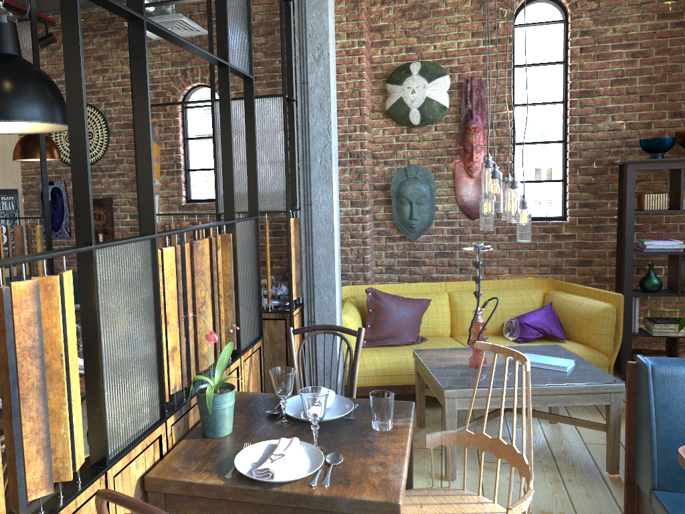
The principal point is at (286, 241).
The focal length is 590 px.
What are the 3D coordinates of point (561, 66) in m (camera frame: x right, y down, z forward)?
(2.18, -1.39, 4.68)

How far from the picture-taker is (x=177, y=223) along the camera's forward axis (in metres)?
5.54

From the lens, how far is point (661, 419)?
226 cm

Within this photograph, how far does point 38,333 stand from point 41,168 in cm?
276

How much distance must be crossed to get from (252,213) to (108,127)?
325 centimetres

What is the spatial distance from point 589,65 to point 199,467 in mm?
4274

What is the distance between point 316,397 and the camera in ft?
5.93

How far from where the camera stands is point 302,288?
3830 mm

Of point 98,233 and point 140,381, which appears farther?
point 98,233

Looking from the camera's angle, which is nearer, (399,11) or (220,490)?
(220,490)

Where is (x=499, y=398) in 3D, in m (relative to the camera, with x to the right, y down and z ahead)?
(1.10, 0.81, 3.04)

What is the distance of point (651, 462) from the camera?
226cm

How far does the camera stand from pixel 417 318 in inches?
171

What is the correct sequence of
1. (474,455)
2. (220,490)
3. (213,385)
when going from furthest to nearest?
(474,455)
(213,385)
(220,490)

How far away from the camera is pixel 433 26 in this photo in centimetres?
479

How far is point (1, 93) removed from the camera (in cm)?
235

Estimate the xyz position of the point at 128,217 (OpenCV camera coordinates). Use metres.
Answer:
(-1.52, -0.23, 5.67)

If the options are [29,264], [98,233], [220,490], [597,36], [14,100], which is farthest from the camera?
[98,233]

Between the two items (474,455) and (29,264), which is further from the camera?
(29,264)

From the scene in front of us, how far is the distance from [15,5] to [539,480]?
5356 mm

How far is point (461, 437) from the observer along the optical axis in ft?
7.04

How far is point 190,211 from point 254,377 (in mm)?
2938

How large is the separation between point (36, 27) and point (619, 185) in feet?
14.0
